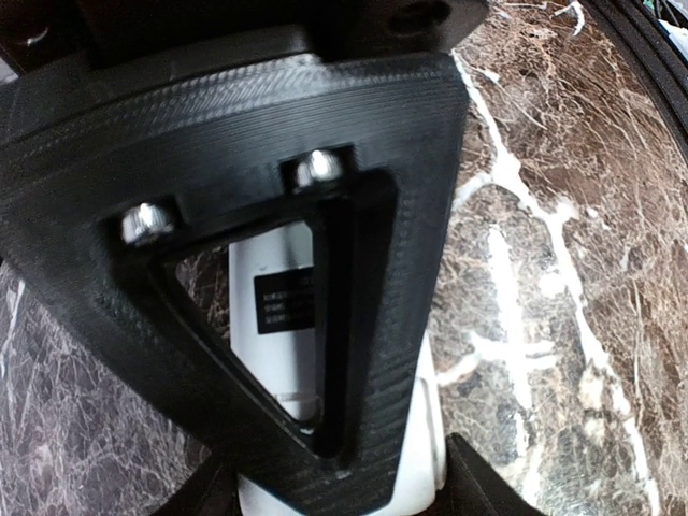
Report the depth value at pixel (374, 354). roughly 0.056 metres
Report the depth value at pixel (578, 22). roughly 0.165 metres
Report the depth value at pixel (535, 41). roughly 0.157 metres
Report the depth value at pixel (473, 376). roughly 0.103 metres
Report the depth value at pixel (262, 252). roughly 0.104 metres
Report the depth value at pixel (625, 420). roughly 0.090 metres
